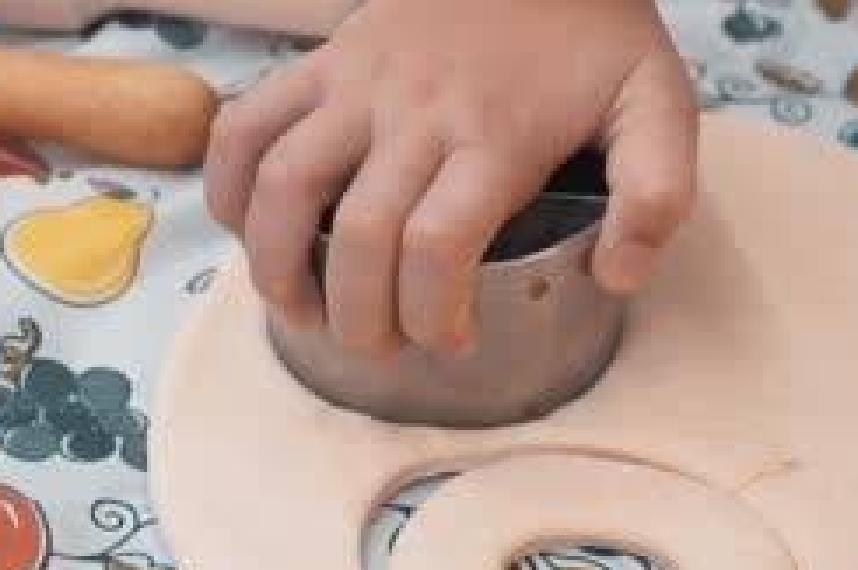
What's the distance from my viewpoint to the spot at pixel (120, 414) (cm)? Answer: About 70.2 cm
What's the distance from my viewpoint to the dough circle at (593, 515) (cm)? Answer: About 66.4 cm
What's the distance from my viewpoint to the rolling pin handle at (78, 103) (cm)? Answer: About 76.6 cm
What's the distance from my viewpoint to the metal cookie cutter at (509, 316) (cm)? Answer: About 65.9 cm
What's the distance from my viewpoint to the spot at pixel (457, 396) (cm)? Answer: About 67.8 cm
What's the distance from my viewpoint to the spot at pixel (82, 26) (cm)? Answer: About 81.9 cm
